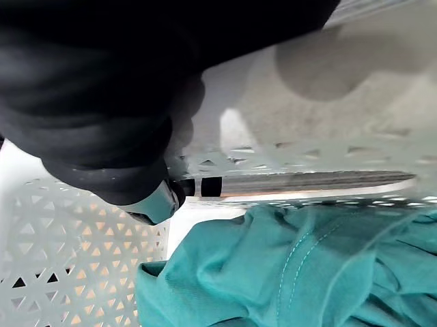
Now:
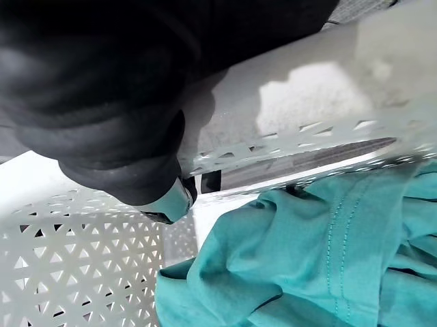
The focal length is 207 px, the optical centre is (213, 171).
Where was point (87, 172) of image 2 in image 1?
on the gripper
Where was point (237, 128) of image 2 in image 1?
moved
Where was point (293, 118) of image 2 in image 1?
moved
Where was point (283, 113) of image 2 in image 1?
moved
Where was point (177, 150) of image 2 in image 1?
on the gripper
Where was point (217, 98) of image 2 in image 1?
moved
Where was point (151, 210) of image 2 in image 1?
on the gripper
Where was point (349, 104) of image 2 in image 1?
moved
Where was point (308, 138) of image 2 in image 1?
moved
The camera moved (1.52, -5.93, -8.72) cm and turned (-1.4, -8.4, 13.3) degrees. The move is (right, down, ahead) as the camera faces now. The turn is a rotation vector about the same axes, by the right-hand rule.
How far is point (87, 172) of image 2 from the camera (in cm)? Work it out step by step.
Same point in image 1: it moves with the camera, so can't triangulate
Depth by eye ≈ 6.8 cm
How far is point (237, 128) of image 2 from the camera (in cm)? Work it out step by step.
Same point in image 1: it moved, so can't triangulate
Depth by eye ≈ 6.9 cm
